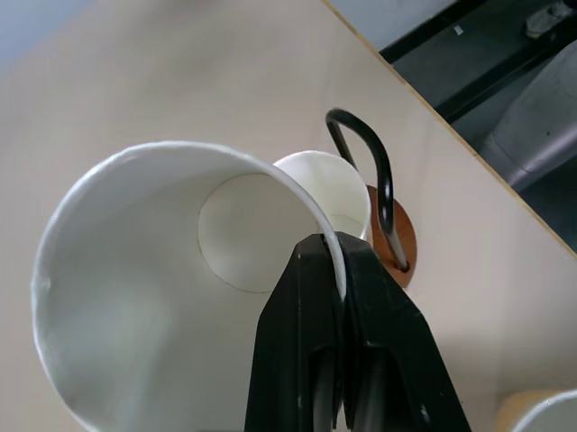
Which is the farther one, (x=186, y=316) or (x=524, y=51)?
(x=524, y=51)

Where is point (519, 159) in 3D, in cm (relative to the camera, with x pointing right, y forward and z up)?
(27.9, 42.2, 7.0)

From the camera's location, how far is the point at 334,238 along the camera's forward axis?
73 millimetres

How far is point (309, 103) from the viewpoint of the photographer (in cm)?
31.7

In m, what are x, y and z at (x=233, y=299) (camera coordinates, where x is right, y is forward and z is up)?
(-0.022, 0.143, -0.033)

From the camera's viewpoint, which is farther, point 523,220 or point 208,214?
point 523,220

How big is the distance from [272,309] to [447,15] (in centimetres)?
106.5

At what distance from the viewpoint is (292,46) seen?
0.341 meters

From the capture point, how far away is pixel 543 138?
0.388m

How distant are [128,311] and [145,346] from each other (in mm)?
11

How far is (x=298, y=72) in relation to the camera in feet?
1.082

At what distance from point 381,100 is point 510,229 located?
5.56 inches

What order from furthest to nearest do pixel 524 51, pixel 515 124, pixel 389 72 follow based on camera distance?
pixel 524 51, pixel 515 124, pixel 389 72

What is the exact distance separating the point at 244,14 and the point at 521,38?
2.670 ft

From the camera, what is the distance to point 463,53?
879 millimetres

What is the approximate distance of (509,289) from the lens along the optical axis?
22.4cm

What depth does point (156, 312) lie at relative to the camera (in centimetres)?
10.9

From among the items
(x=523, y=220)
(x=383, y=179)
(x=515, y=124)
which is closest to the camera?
(x=383, y=179)

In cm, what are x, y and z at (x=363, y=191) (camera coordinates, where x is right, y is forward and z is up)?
(4.1, 19.1, 1.4)

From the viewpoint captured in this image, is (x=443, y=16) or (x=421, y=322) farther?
(x=443, y=16)

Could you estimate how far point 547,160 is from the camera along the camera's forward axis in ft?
1.330

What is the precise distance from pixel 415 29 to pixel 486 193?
32.58 inches

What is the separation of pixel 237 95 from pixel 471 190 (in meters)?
0.225
